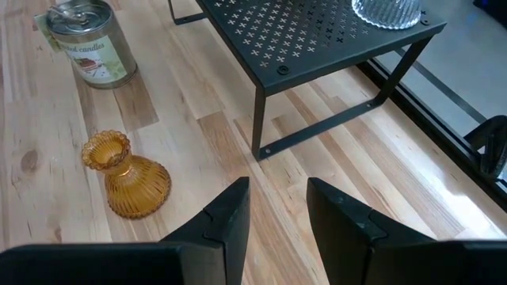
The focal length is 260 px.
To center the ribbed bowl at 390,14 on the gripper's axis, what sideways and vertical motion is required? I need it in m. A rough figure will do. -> Right by 0.12 meters, up by 0.09 meters.
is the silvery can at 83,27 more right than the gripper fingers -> No.
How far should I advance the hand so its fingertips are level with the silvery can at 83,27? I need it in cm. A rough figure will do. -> Roughly 23 centimeters.
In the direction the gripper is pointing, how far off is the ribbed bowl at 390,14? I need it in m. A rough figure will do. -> Roughly 0.18 meters.
